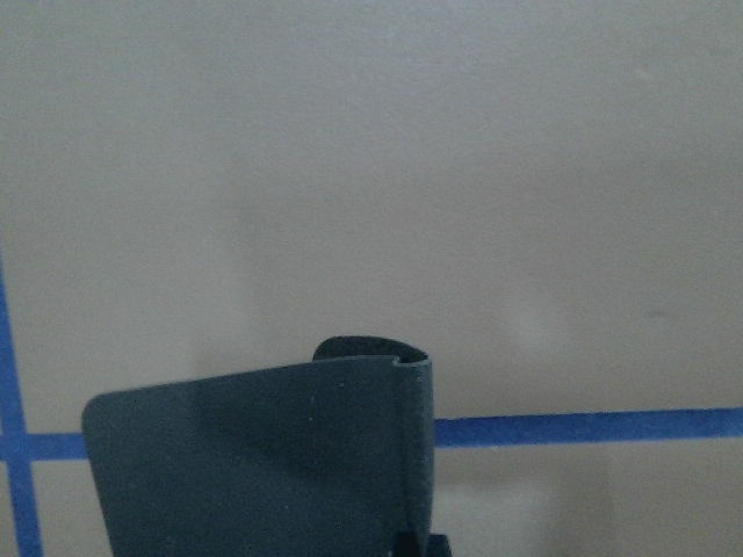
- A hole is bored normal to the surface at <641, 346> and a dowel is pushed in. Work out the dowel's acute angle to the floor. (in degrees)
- 90°
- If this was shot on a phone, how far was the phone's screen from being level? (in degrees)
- 8°
